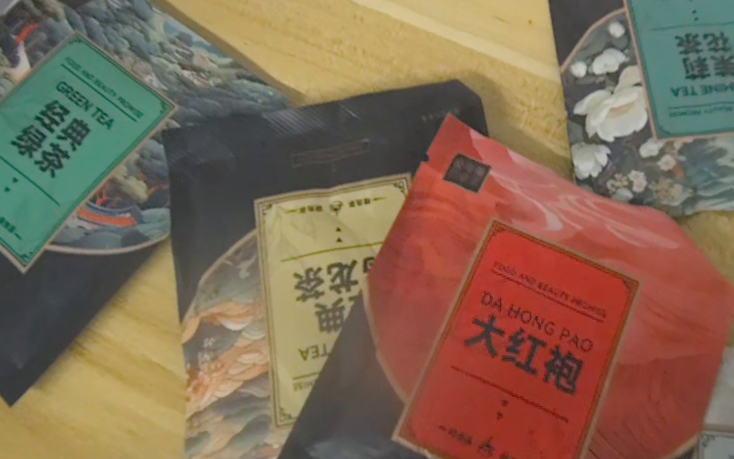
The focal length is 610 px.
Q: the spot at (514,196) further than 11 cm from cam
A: yes
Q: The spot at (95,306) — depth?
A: 16.4 cm
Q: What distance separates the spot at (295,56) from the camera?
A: 17.8 cm
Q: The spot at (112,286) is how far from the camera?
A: 16.4 cm
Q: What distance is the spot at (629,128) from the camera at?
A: 14.3 cm
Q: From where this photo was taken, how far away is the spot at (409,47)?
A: 17.2 cm
